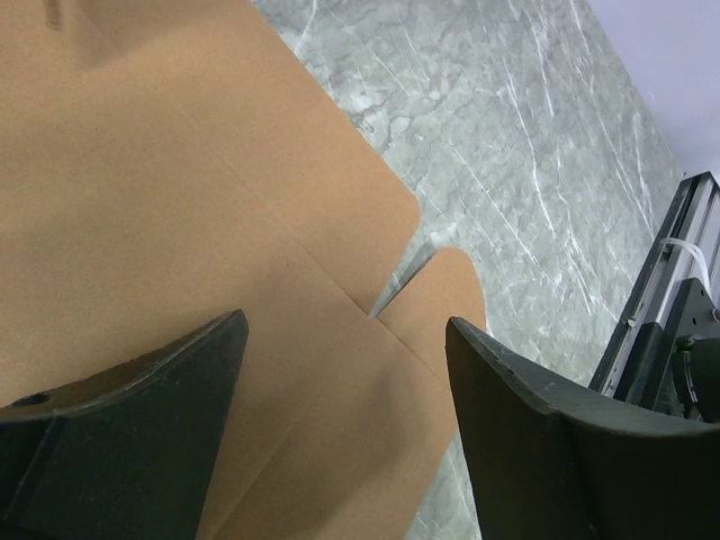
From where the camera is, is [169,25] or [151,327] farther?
[169,25]

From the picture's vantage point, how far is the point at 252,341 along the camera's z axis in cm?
15.6

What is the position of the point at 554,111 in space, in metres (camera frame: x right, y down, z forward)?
(0.147, -0.121, 0.328)

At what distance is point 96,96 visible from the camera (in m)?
0.149

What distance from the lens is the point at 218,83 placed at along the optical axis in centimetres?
17.6

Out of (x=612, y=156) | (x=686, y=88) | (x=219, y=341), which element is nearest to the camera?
(x=219, y=341)

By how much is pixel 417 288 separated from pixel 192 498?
12.8 centimetres

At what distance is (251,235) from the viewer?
16.7 cm

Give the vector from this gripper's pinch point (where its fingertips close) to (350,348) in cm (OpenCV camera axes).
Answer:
(0.3, 1.3, 2.8)

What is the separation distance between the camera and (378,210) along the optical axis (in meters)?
0.205

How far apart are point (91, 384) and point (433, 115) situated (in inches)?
8.53

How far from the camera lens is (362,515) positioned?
16.2 centimetres

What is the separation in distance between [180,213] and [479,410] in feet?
0.383

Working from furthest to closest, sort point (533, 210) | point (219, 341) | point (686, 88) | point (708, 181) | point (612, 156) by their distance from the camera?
point (708, 181) > point (686, 88) > point (612, 156) > point (533, 210) > point (219, 341)

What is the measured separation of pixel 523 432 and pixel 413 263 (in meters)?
0.134

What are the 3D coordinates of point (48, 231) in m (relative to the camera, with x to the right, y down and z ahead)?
(-0.093, -0.013, 0.131)

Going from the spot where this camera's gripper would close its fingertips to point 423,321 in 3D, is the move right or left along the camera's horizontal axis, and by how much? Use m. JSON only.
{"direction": "right", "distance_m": 0.036}

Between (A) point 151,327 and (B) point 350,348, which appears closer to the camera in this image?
(A) point 151,327

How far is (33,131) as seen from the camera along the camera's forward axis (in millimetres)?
136

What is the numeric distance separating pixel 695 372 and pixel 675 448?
0.329 meters

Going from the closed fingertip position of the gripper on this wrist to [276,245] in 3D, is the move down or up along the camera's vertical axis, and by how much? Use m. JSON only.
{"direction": "up", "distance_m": 0.028}

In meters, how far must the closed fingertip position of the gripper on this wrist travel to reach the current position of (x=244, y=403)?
0.042

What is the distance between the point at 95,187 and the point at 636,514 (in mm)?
159

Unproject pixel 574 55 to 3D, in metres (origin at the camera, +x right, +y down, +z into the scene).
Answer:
(0.186, -0.188, 0.376)

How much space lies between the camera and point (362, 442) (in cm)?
16.9

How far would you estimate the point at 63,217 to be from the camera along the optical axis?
0.439 ft
